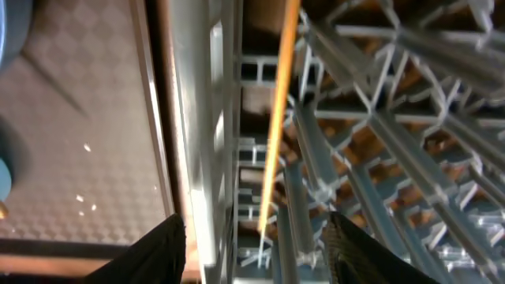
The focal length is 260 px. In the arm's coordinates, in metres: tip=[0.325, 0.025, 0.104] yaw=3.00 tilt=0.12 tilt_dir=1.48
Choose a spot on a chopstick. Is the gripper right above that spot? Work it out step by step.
Chopstick: pixel (276, 134)
Where the gripper would land: (250, 107)
Error right in the picture ≈ 0.019 m
Error up in the picture ≈ -0.012 m
Picture right, in the arm's axes = (cos(yaw), sin(yaw)) = (cos(3.00), sin(3.00)) = (-0.990, 0.141)
Picture up, in the arm's axes = (-sin(yaw), cos(yaw)) = (-0.141, -0.990)
Move = error right × picture right + error up × picture up = 0.019 × (-0.990, 0.141) + (-0.012) × (-0.141, -0.990) = (-0.017, 0.015) m
Goal = tip + move = (0.325, 0.025) + (-0.017, 0.015) = (0.308, 0.040) m
Distance to move = √((-0.017)² + 0.015²) = 0.023 m
Lined up (within 0.02 m)? 0.023 ≥ 0.02, so no
